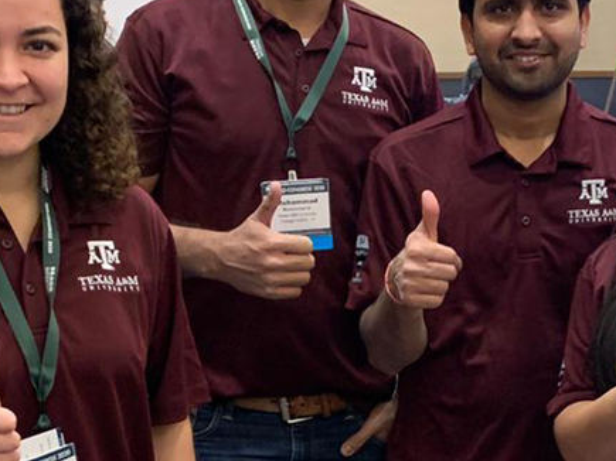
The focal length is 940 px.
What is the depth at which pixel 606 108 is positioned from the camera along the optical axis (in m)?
8.40

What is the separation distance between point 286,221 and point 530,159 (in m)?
0.43

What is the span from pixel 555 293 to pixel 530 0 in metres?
0.48

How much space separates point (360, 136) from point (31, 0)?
706 mm

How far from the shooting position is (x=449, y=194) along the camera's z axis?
5.15 feet

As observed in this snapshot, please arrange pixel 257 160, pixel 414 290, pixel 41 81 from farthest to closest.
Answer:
pixel 257 160 > pixel 414 290 > pixel 41 81

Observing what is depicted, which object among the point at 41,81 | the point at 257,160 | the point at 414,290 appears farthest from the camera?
the point at 257,160

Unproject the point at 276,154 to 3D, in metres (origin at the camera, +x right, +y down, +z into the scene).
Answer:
(-0.06, -0.14, 1.69)

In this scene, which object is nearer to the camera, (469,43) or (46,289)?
(46,289)

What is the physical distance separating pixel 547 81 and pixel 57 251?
0.82m

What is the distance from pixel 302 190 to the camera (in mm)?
1644

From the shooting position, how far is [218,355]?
5.63 ft

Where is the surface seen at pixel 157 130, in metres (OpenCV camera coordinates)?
(-0.27, -0.18, 1.73)

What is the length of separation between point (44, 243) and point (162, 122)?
1.73 ft

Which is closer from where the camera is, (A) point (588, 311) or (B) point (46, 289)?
(B) point (46, 289)

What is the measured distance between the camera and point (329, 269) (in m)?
1.69

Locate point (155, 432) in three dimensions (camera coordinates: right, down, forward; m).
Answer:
(-0.22, 0.29, 1.40)

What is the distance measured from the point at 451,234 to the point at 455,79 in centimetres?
708

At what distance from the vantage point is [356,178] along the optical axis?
67.7 inches

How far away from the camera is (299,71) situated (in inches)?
67.6

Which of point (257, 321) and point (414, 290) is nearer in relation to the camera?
point (414, 290)

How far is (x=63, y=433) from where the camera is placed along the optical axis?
1.22 metres

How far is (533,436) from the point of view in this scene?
1544 mm
